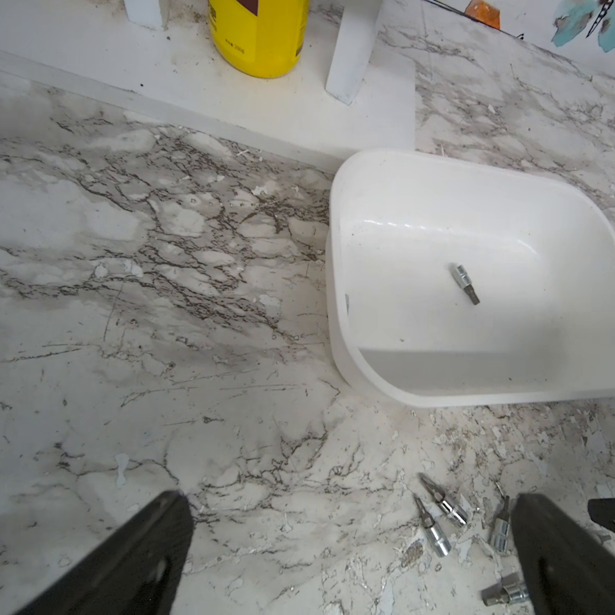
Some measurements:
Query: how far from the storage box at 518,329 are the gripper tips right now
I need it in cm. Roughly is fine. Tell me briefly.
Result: Measured at the fingertips, my distance to the storage box at 518,329 is 26 cm.
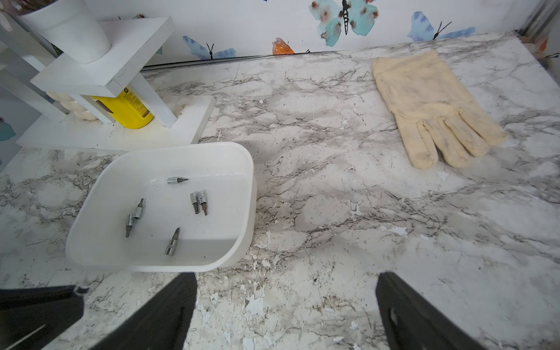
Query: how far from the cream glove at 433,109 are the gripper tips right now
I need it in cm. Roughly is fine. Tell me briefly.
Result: Measured at the fingertips, my distance to the cream glove at 433,109 is 37 cm.
